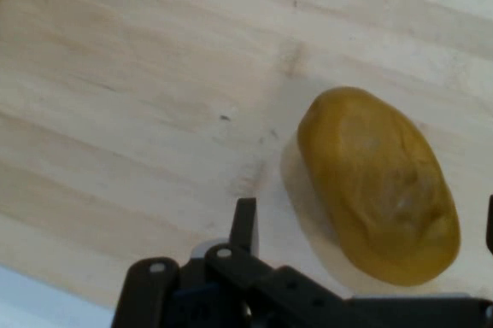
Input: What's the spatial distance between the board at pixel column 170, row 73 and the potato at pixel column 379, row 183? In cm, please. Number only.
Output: 13.7
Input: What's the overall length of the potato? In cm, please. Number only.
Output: 9.3
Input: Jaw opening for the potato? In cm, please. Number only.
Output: 5.2
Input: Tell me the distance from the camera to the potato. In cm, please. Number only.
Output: 21.3
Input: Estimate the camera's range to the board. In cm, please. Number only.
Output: 28.8
